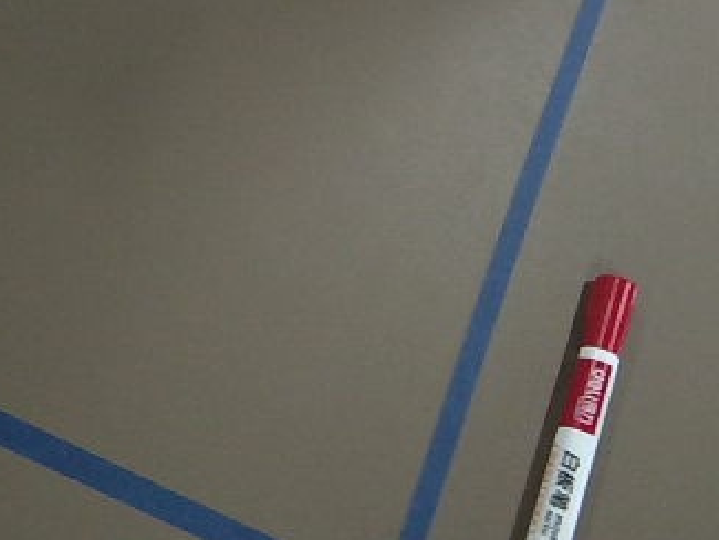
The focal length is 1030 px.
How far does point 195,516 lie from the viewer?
1.151ft

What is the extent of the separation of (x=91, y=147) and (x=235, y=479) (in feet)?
0.416

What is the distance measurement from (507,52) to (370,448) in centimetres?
17.3

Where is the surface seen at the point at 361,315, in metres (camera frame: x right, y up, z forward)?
(0.001, -0.017, 0.384)

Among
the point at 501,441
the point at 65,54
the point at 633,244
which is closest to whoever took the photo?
the point at 65,54

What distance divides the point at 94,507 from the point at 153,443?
28mm

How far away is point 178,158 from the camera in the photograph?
0.369 m

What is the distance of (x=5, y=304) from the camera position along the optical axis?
340 mm

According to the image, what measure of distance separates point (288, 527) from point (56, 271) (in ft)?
0.391

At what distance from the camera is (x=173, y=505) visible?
349 mm

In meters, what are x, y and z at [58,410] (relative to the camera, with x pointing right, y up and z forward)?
(-0.100, -0.047, 0.340)

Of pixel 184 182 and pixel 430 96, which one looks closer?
pixel 184 182

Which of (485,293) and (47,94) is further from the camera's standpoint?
(485,293)

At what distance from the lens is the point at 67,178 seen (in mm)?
354

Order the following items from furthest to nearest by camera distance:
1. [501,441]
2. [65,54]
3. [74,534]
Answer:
[501,441]
[65,54]
[74,534]

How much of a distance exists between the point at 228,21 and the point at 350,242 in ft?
0.317

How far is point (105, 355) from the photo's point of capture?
1.144 feet

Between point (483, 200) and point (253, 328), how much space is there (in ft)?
0.355

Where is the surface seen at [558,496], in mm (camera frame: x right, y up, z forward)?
(72, -82, 386)

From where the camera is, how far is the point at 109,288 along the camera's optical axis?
35.3 centimetres

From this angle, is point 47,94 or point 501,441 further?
point 501,441

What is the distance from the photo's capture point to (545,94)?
430 millimetres

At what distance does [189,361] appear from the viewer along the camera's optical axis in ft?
1.176
